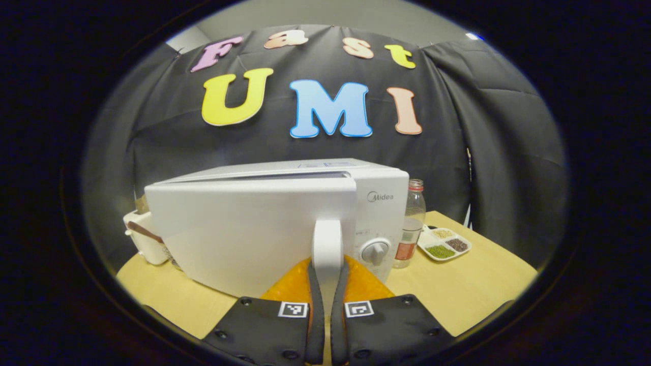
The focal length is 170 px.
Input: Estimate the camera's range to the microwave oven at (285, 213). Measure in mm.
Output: Somewhere near 151 millimeters.
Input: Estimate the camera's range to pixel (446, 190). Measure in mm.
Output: Somewhere near 742 millimeters.
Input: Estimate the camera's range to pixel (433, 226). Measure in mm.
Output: Somewhere near 474 millimeters.
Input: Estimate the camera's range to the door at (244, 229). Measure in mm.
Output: Somewhere near 154 millimeters.
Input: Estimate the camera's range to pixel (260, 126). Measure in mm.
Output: Somewhere near 571 millimeters.
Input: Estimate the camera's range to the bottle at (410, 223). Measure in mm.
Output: Somewhere near 287 millimeters.
